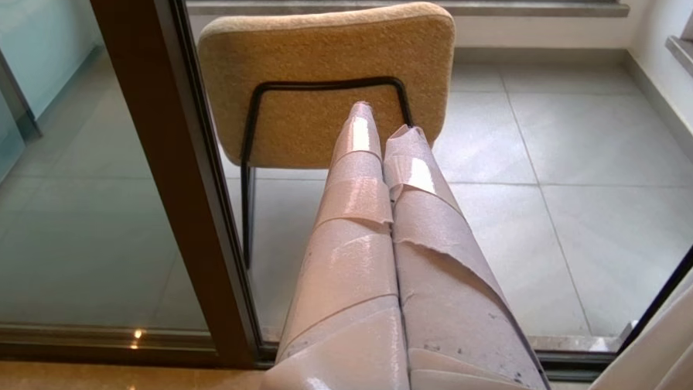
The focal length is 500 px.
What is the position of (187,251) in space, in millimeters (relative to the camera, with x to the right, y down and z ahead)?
(-312, 112, 974)

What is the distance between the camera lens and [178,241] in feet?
3.130

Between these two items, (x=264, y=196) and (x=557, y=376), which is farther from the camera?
(x=264, y=196)

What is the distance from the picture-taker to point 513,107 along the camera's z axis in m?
2.069

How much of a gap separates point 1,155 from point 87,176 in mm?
140

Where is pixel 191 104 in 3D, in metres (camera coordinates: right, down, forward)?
(-0.238, -0.137, 0.758)

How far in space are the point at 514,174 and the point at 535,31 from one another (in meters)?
0.815

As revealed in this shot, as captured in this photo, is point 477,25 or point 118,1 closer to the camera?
point 118,1

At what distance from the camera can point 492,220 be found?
1.686 meters

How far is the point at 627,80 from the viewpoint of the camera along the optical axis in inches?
85.29

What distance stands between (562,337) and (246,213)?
3.106ft

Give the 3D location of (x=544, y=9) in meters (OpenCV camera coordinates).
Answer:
(0.860, -0.802, 2.153)

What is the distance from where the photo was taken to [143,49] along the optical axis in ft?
2.171

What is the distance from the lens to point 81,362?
4.116 ft

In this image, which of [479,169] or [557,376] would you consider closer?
[557,376]

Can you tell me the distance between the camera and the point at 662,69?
203.2 cm

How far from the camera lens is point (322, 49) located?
3.351 feet

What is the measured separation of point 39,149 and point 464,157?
143.9 cm

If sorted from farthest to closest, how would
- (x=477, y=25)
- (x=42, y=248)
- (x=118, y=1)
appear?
1. (x=477, y=25)
2. (x=42, y=248)
3. (x=118, y=1)

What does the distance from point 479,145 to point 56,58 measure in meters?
1.540

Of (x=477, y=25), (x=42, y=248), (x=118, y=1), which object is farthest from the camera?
(x=477, y=25)

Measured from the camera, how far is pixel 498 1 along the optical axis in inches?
86.19

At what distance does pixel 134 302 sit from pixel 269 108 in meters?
0.549
